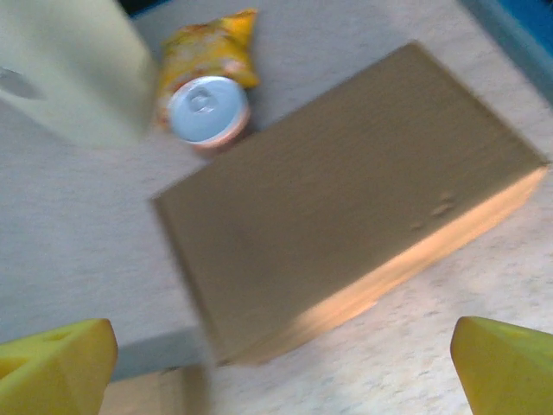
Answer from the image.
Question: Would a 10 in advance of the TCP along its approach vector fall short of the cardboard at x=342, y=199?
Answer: No

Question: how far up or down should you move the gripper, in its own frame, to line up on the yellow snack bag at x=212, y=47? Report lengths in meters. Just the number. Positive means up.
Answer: +0.069

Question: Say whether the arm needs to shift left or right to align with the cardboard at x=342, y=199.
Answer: right

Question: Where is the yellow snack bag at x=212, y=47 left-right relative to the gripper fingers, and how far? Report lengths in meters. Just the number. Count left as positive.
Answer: +0.077

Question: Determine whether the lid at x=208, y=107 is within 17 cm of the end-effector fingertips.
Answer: No

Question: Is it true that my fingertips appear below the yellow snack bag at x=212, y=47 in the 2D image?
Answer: Yes

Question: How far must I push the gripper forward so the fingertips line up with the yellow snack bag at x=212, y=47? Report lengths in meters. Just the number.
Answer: 0.350

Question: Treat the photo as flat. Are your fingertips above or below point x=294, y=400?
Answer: Above

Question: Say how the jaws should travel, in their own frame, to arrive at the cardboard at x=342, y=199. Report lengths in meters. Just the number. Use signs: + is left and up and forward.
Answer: (-0.048, -0.035, +0.170)

